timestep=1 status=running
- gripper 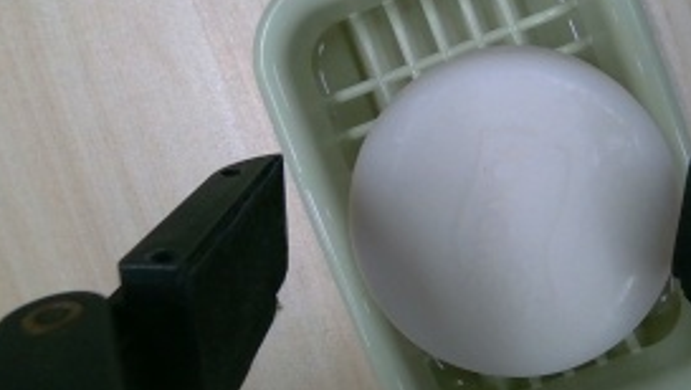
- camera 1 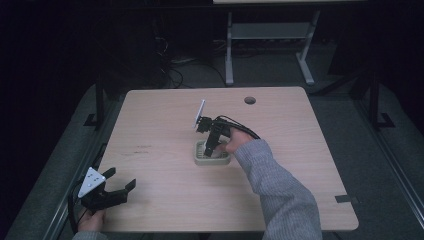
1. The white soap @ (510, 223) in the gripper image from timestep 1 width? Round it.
Approximately 6 cm.
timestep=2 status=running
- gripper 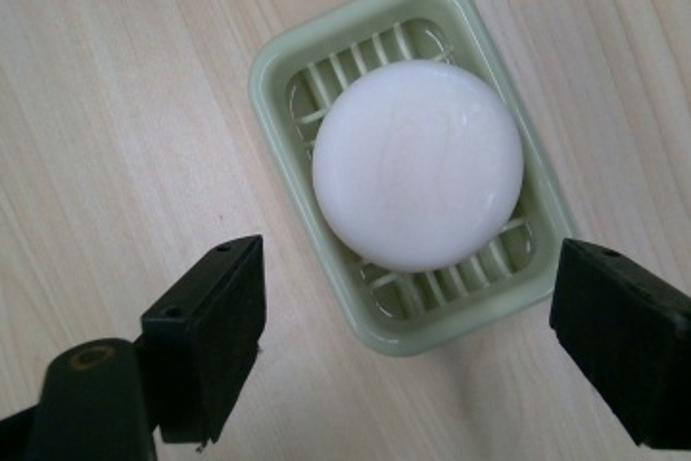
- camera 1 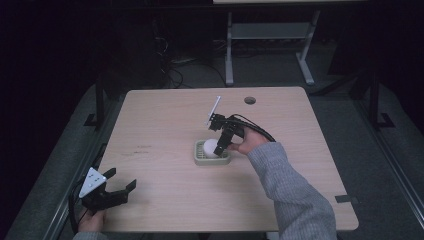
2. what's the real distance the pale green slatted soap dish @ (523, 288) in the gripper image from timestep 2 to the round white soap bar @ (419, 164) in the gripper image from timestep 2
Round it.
I get 6 cm.
